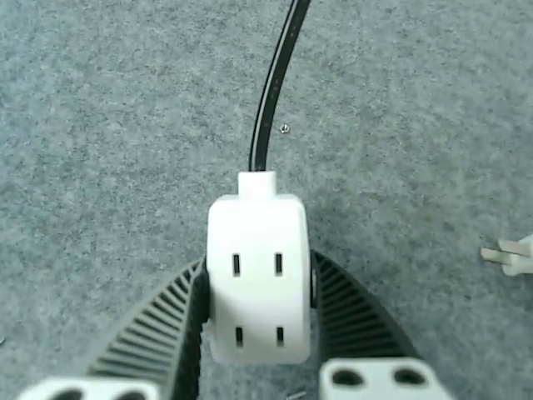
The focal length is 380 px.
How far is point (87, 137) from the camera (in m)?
0.203
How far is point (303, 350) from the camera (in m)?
0.110
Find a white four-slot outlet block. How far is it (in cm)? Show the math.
Position in the image: (256, 234)
Edge pixels: (258, 172), (258, 363)
Span in the image = 363 - 172 = 191 px
True span ≈ 5.6 cm
Distance from the camera = focal length * true span / span in the image = 380 * 5.6 / 191 = 11.1 cm
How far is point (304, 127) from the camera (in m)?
0.214
